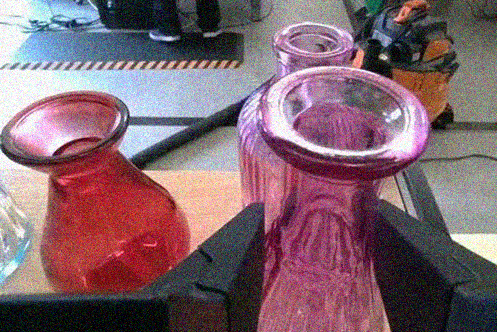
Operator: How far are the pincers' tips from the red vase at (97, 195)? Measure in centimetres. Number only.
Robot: 9.7
